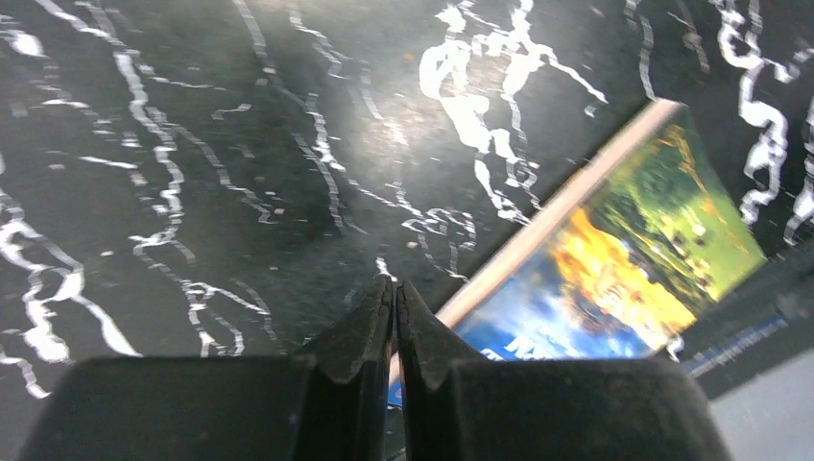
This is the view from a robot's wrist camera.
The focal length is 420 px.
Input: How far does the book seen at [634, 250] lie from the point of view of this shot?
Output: It's about 9.0 inches away.
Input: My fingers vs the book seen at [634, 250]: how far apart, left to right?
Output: 5.2 inches to the right.
